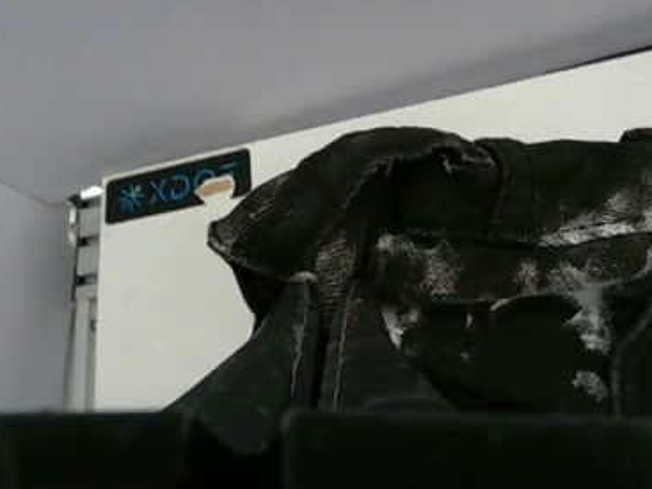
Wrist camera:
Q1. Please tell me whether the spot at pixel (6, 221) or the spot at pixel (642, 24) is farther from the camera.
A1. spot at pixel (6, 221)

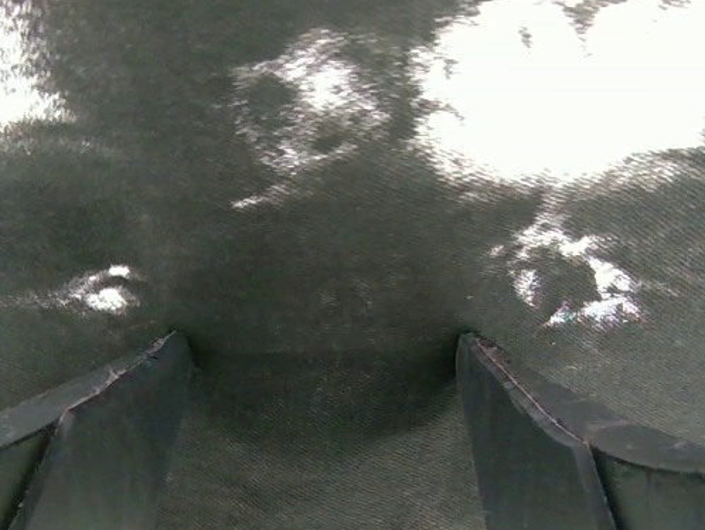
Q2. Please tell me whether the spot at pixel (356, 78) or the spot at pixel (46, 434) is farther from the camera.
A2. spot at pixel (356, 78)

